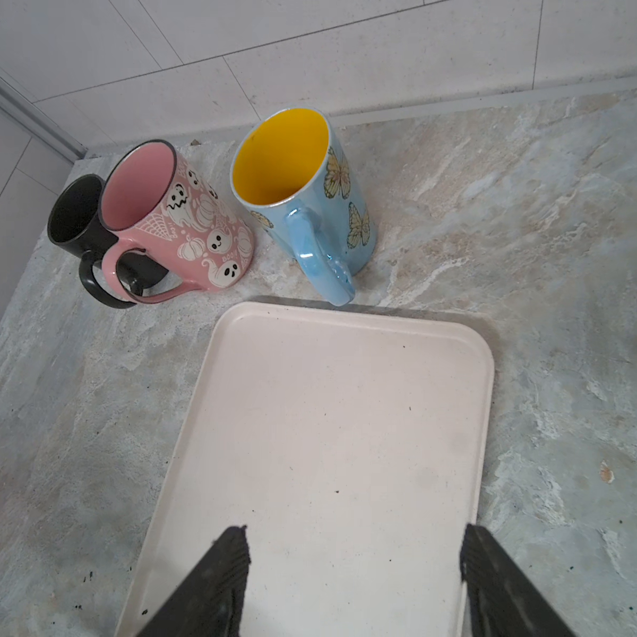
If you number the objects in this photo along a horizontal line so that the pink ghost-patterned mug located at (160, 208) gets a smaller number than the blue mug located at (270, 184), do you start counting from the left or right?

left

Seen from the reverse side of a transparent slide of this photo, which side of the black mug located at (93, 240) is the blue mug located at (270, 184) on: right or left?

left

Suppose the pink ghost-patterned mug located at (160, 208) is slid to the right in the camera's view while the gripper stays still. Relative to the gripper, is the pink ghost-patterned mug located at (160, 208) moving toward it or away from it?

toward it

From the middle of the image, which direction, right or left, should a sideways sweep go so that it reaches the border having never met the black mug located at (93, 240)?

right

